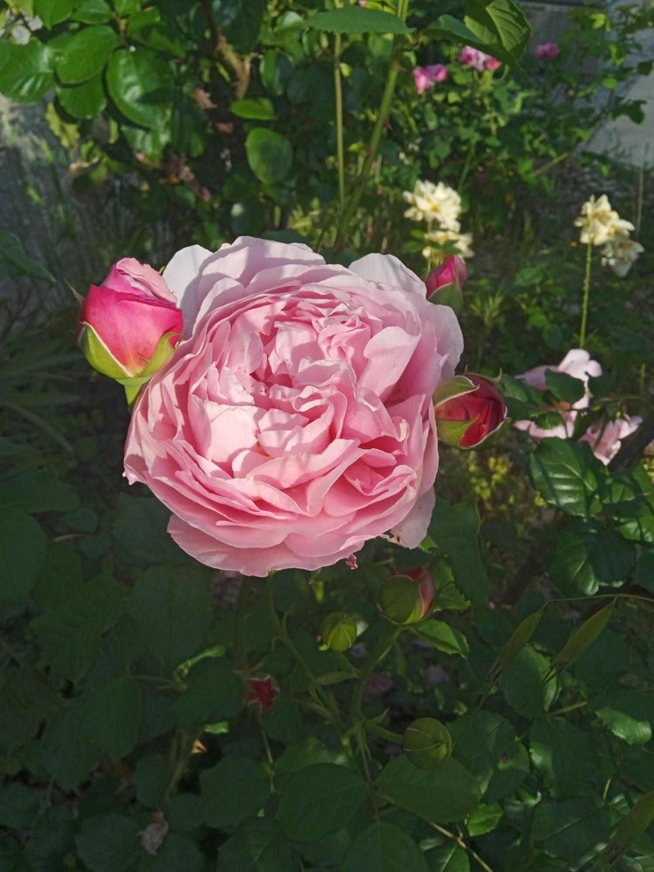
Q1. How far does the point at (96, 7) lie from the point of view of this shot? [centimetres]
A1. 56.4 centimeters

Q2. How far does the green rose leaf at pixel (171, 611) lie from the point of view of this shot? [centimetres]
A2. 38.8 centimeters

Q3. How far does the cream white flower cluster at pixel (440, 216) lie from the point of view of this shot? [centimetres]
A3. 88.3 centimeters

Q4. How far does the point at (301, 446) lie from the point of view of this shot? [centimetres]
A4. 32.6 centimeters

